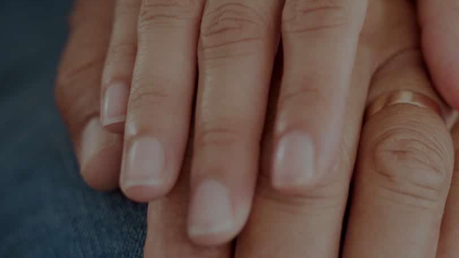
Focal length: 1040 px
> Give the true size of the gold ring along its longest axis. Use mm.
20 millimeters
